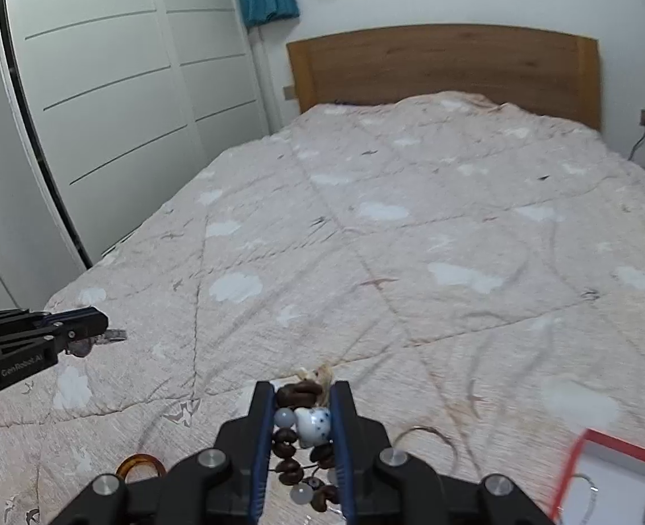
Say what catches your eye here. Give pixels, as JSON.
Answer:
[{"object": "beaded bracelet", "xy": [304, 443]}]

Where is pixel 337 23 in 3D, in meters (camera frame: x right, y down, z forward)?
(0.095, -1.259, 1.525)

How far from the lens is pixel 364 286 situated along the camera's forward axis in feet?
1.75

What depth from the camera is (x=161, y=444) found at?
0.34 m

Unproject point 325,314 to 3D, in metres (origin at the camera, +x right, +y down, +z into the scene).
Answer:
(0.005, 0.074, 0.489)

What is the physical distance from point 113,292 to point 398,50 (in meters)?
1.58

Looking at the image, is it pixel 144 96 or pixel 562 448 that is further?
pixel 144 96

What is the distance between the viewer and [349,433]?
0.09 meters

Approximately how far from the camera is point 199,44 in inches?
55.68

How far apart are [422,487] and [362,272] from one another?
0.51m

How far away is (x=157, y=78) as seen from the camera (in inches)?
48.57

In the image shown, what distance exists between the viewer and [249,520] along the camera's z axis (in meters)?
0.06

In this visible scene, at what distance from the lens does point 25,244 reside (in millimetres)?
1036

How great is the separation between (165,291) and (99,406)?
0.884 ft

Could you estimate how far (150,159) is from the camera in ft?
4.21

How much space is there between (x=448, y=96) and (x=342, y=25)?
2.383ft

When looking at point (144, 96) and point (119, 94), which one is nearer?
point (119, 94)

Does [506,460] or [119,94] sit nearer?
[506,460]
